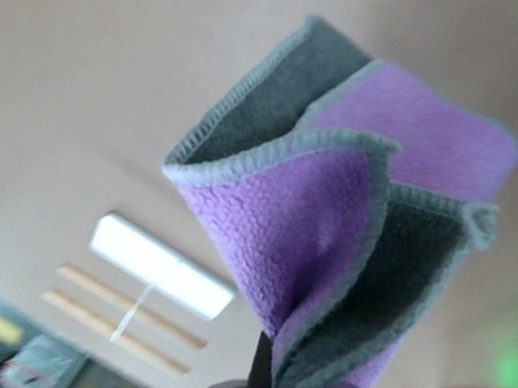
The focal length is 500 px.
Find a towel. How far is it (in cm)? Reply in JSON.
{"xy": [341, 186], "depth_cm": 12.7}
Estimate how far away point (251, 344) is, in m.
0.92
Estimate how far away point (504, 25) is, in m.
0.43
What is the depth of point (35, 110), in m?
0.71
